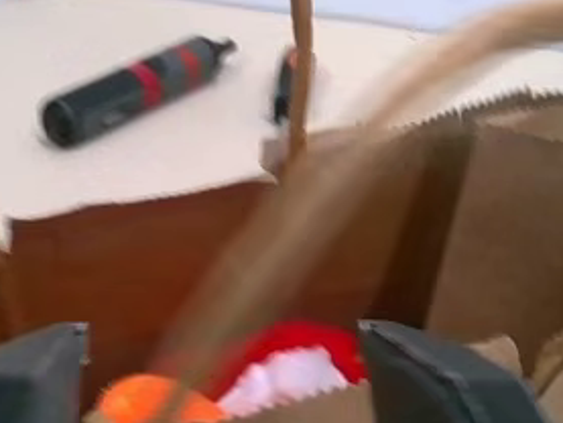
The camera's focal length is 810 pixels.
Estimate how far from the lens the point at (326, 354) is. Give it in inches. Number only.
9.5
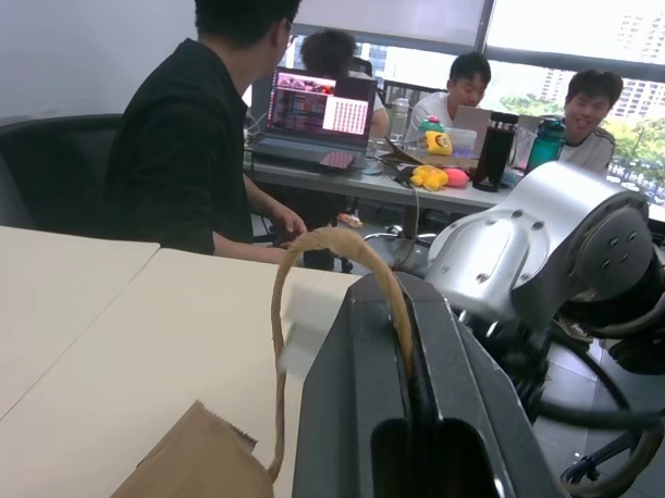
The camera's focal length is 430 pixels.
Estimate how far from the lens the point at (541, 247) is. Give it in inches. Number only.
8.4
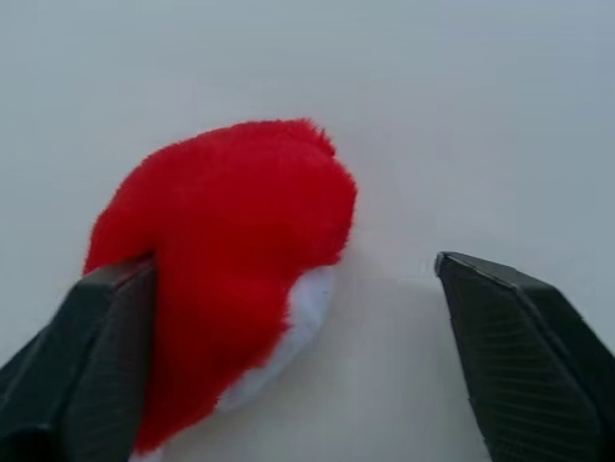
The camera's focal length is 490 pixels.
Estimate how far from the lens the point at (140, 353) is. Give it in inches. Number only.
3.1
